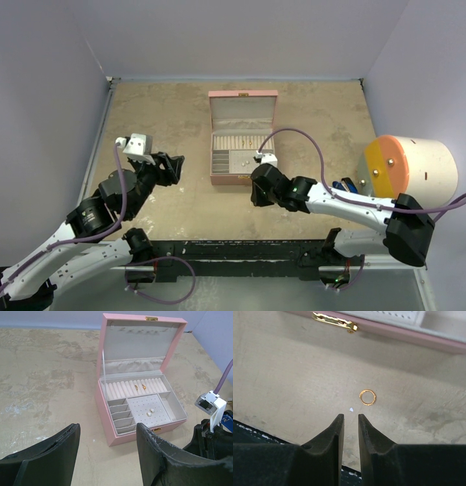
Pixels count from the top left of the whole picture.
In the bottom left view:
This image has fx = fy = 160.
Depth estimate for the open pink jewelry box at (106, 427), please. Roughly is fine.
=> 42 cm.
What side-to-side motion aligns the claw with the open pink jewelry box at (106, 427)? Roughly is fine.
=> Left by 2 cm.
